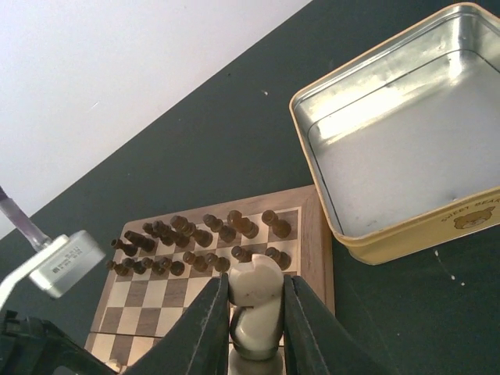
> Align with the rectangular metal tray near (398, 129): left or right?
right
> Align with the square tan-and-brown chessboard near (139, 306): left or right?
left
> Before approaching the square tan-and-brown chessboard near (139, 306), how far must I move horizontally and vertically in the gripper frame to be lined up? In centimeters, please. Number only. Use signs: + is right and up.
(-12.6, -19.5)
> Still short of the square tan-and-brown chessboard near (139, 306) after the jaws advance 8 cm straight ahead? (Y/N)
Y
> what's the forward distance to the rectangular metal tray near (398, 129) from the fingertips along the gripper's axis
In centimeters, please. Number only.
23.4
